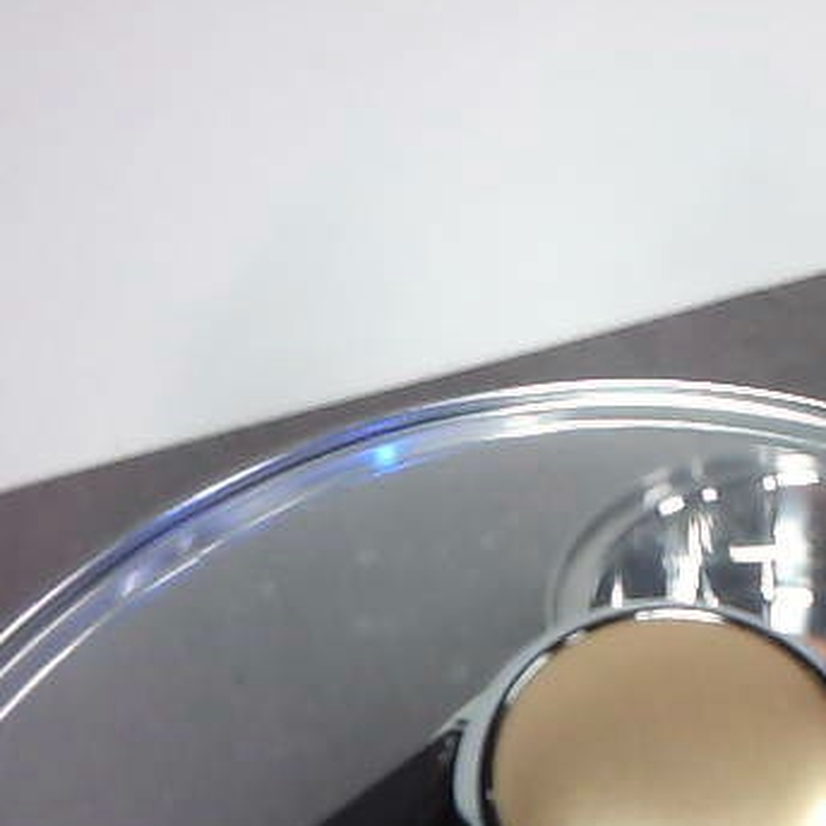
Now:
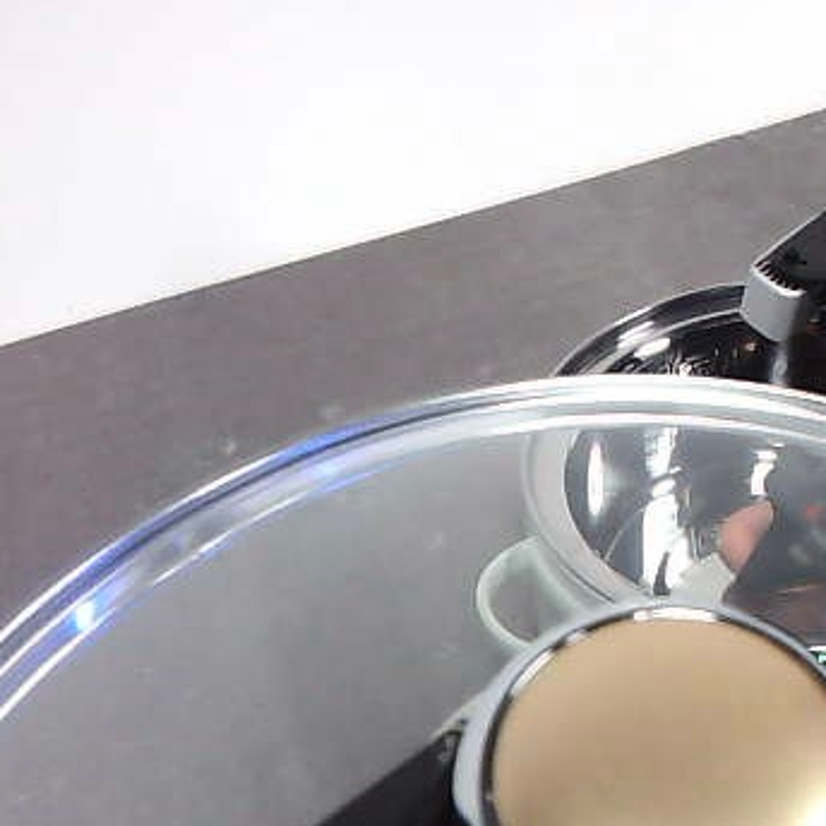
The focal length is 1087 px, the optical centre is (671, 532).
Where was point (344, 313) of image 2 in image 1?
hidden
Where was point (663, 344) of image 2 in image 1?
[688, 494]
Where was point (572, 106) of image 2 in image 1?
[604, 263]
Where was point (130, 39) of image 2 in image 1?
[194, 200]
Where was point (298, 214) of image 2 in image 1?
[341, 360]
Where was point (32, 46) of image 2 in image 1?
[101, 205]
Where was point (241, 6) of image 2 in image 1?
[298, 172]
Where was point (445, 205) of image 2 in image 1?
[480, 352]
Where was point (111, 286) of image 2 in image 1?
[159, 425]
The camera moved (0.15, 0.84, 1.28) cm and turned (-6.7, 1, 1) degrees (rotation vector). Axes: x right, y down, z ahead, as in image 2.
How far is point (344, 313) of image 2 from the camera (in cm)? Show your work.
Match in image 1: hidden, so can't triangulate
Depth by eye ≈ 79.3 cm
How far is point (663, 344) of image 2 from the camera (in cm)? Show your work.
Match in image 1: (688, 494)
Lens distortion: small
Without the rotation = (688, 494) rotated by (6.7, -1, -1) degrees = (667, 366)
Shift in y = 366 − 344 = 22 px
Pixels from centre = 366 − 532 = -166 px
Depth = (focal length × move down − pixels from centre × move ahead) / shift = (1087 × 0.84 − (-166) × 1.28) / 22 = (913.08 − (-212.48)) / 22 = 1125.56 / 22 = 51.2 cm
